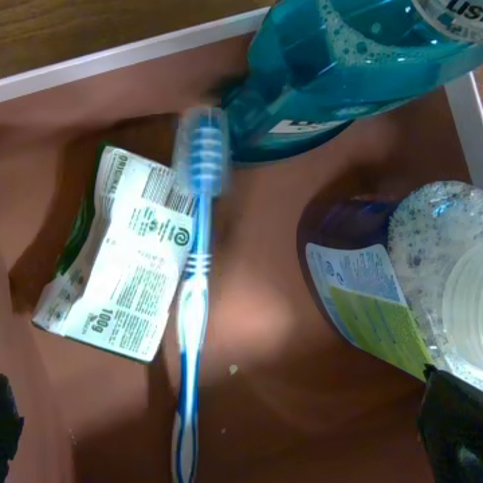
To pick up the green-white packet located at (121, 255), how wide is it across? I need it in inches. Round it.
2 in
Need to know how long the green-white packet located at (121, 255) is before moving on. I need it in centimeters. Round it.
8 cm
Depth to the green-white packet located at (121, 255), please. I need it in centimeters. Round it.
19 cm
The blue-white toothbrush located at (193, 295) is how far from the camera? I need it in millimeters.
199 mm
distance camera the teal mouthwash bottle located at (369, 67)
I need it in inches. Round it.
4 in
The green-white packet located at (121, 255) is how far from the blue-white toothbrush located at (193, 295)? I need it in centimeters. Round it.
4 cm
